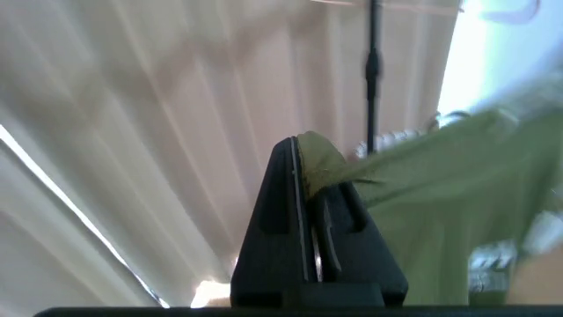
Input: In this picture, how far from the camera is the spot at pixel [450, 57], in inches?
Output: Around 46.6 inches.
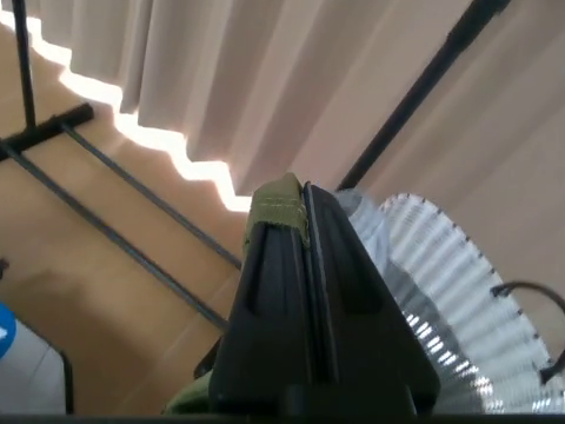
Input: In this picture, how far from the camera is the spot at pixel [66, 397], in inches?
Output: Around 19.8 inches.
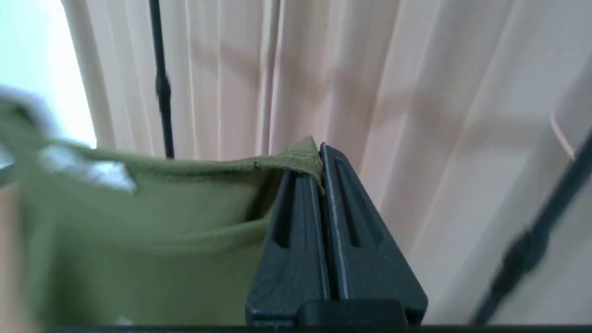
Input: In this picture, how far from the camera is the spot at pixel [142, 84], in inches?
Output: Around 40.8 inches.
